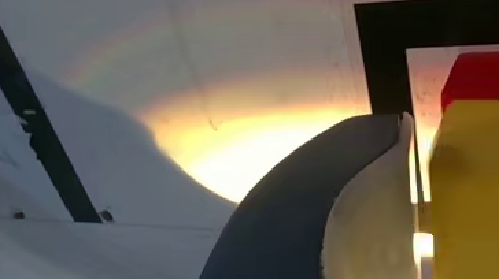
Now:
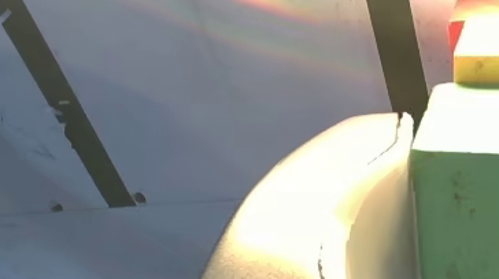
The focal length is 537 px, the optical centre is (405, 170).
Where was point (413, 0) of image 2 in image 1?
[410, 51]
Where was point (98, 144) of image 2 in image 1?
[65, 157]
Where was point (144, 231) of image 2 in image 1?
[110, 249]
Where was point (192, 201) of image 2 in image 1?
[162, 225]
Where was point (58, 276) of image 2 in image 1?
out of view
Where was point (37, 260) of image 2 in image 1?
out of view
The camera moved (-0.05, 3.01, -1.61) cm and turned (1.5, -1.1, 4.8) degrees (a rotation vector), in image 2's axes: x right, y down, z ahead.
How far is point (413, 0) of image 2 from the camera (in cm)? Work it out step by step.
Match in image 1: (410, 51)
Lens distortion: small
Without the rotation = (410, 51) rotated by (-1.5, 1.1, -4.8) degrees = (411, 65)
Shift in y = 65 - 0 = 65 px
Pixels from centre = 65 - 170 = -105 px
Depth = (focal length × move down - pixels from centre × move ahead) / shift = (537 × 3.01 - (-105) × (-1.61)) / 65 = (1616.37 - 169.05) / 65 = 1447.32 / 65 = 22.3 cm
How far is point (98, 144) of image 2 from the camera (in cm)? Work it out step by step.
Match in image 1: (65, 157)
Lens distortion: small
Without the rotation = (65, 157) rotated by (-1.5, 1.1, -4.8) degrees = (80, 199)
Shift in y = 199 - 144 = 55 px
Pixels from centre = 199 - 170 = 29 px
Depth = (focal length × move down - pixels from centre × move ahead) / shift = (537 × 3.01 - 29 × (-1.61)) / 55 = (1616.37 - (-46.69)) / 55 = 1663.06 / 55 = 30.2 cm
